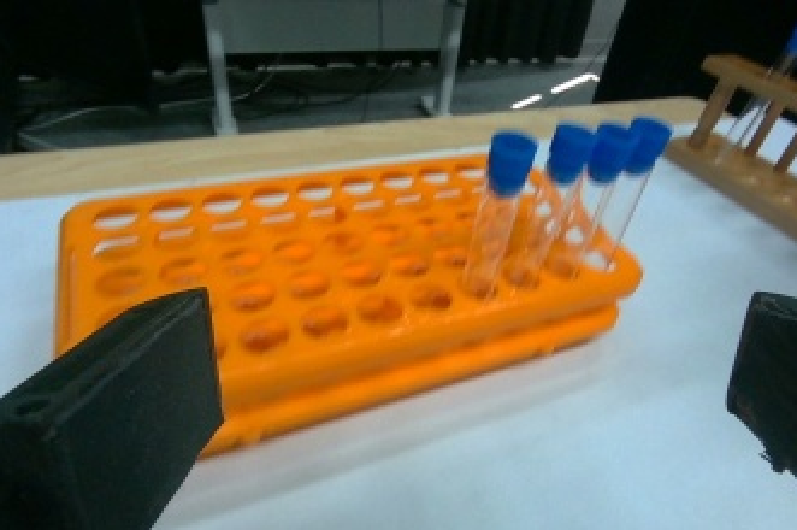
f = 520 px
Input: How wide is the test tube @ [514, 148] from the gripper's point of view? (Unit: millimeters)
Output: about 15 millimeters
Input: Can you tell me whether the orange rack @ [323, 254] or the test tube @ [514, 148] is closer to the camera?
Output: the test tube
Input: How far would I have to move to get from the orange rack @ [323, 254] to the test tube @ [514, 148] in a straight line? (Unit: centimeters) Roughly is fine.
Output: about 10 centimeters
